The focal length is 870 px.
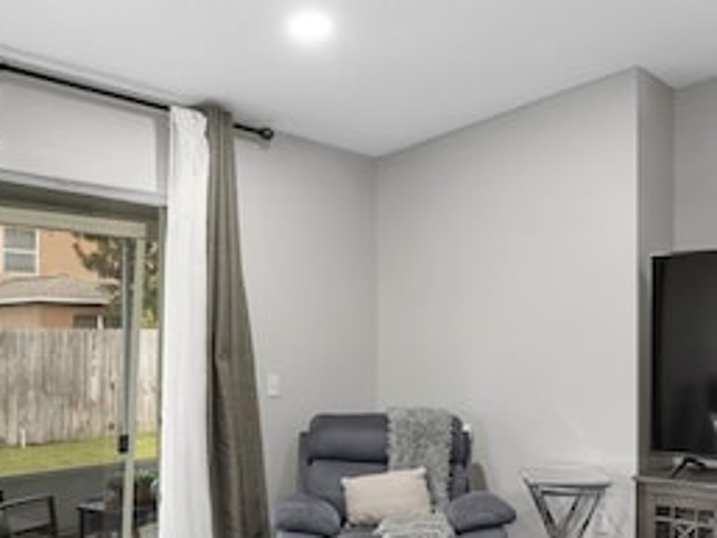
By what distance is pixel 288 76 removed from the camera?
4194mm

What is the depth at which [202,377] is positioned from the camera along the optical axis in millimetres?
4165

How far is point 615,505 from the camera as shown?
4277 mm

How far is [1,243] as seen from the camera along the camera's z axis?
12.7 feet

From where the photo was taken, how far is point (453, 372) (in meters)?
5.03

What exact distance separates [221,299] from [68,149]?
0.94 metres

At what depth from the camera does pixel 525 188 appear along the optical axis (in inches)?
188

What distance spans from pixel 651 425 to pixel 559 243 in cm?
107

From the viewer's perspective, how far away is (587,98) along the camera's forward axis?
4.56 metres

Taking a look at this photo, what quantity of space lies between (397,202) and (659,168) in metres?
1.61

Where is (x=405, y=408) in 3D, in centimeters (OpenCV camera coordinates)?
(27, 79, 483)

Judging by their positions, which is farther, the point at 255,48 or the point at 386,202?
the point at 386,202

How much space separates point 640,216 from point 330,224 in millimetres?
1801

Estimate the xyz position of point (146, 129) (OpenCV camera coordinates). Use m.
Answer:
(-0.98, -0.64, 4.35)

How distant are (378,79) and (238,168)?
0.90 m

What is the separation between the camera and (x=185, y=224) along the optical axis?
4251 millimetres

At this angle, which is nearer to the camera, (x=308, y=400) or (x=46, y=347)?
(x=46, y=347)

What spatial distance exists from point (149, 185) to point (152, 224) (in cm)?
19

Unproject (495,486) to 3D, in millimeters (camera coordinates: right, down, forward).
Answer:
(777, 1233, 4780)

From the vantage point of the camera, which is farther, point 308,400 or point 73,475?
point 308,400

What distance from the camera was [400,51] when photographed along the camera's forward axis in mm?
4026
